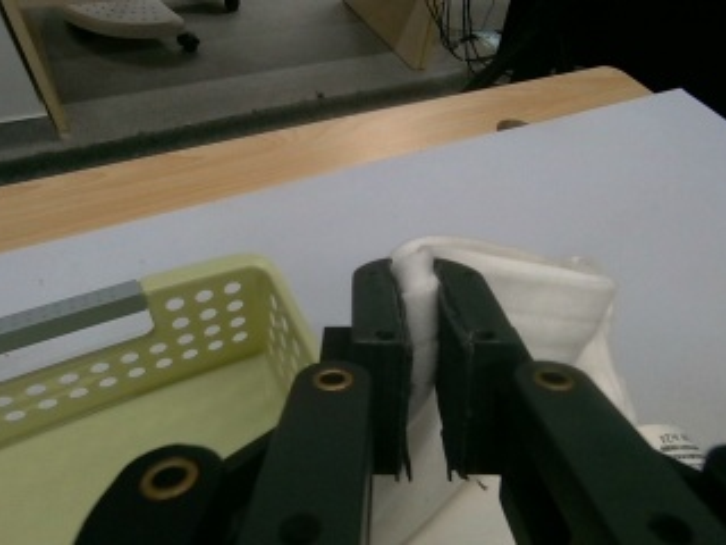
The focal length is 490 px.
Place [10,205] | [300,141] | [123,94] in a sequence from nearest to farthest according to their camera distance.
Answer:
1. [10,205]
2. [300,141]
3. [123,94]

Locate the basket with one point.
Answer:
(110,341)

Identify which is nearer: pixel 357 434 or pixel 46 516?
pixel 357 434

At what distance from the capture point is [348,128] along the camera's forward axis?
511 millimetres

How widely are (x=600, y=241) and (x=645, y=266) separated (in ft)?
0.14

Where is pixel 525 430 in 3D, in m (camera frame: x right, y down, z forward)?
(0.022, 0.022, 0.067)

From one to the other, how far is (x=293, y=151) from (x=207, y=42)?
4.685 feet

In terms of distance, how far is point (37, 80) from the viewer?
1163 mm

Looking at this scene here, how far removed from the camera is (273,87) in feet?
5.06

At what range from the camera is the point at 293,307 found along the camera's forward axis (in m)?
0.24

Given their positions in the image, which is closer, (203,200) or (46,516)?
(46,516)

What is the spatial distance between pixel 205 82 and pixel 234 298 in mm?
1439

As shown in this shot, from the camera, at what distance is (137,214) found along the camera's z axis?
40.1 centimetres

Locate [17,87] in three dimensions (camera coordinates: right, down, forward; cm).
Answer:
(-81.4, -43.5, 115.0)

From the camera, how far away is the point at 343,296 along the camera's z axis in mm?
355

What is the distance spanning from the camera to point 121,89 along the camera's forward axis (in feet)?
4.71

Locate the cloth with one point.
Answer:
(516,300)

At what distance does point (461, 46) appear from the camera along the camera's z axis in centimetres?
181.9

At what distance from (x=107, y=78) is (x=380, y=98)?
0.83 metres
